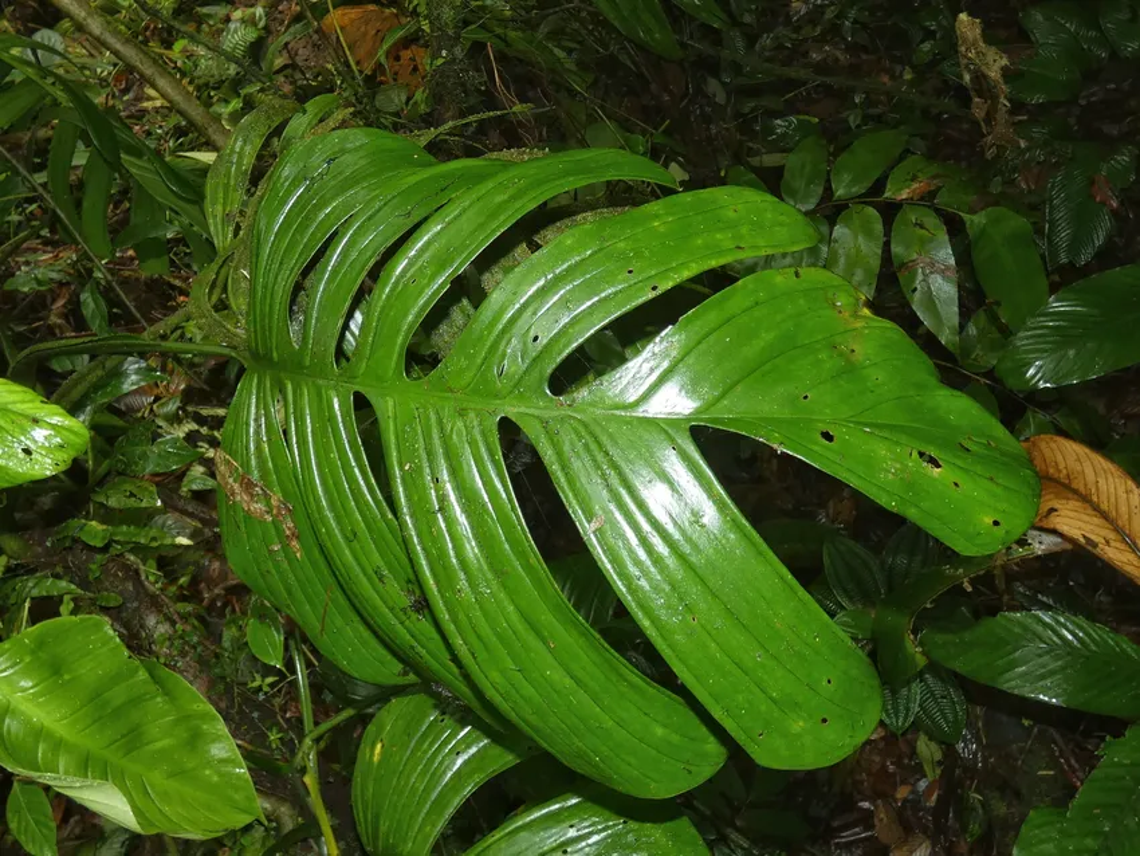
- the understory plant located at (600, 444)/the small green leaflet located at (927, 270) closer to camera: The understory plant
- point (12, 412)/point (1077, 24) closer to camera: Point (12, 412)
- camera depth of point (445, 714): 0.820 m
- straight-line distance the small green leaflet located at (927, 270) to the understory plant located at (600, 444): 0.388 m
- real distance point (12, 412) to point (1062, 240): 0.755 m
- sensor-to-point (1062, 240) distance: 0.886 m
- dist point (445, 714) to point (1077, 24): 0.708 m
